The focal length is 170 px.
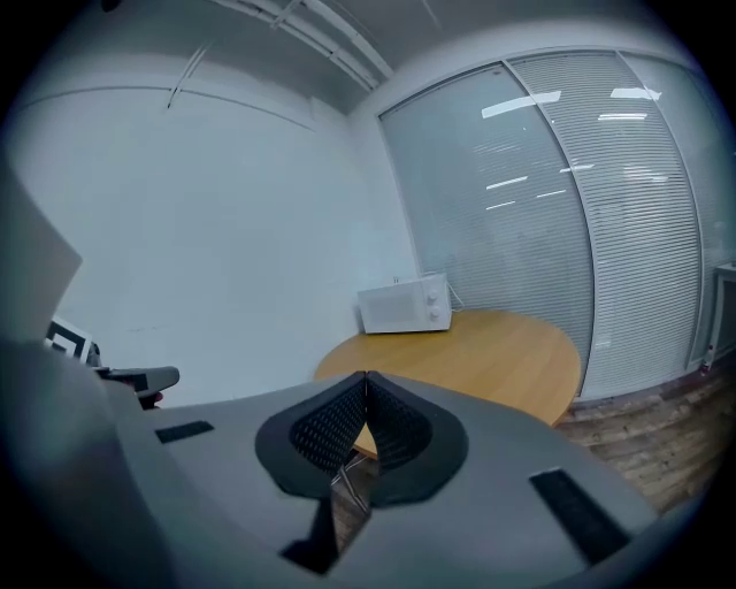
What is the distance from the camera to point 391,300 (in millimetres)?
841

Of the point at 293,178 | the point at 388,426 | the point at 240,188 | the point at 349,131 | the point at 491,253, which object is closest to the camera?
the point at 388,426

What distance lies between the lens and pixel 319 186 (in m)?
0.910

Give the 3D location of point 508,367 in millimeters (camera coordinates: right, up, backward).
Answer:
(393, -214, -392)

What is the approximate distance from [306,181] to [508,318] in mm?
1281

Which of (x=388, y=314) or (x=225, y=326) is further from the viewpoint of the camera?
(x=388, y=314)

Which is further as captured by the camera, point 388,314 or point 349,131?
point 349,131

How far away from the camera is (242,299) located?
21.74 inches

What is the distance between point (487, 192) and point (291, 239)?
1.104 meters

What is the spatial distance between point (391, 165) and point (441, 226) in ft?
1.978

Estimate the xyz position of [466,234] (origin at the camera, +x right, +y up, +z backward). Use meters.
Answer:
(0.581, 0.351, -0.942)

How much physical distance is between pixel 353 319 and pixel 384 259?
52.2 cm

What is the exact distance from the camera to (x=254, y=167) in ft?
1.981

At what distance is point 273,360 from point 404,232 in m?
1.074

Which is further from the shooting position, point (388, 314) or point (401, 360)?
point (388, 314)

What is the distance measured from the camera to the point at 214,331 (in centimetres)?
46.1

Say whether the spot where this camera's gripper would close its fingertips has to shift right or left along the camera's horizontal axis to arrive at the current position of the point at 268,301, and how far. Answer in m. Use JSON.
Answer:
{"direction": "left", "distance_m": 0.400}

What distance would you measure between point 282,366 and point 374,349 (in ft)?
1.330

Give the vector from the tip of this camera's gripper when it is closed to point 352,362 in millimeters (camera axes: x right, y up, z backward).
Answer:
(-65, -235, -565)

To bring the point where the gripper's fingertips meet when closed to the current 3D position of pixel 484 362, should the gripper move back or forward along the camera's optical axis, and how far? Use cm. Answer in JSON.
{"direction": "forward", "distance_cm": 34.8}

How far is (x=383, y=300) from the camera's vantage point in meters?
0.861

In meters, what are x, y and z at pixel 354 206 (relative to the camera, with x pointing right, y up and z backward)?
(-0.110, 0.607, -1.151)

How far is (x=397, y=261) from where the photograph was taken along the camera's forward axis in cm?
121.8

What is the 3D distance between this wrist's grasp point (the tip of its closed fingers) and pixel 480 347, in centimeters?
61.4

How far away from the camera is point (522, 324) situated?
0.601 m

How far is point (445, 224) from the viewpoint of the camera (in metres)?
1.003

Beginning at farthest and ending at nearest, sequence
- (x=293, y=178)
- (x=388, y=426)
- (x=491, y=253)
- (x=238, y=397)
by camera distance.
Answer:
1. (x=491, y=253)
2. (x=293, y=178)
3. (x=238, y=397)
4. (x=388, y=426)
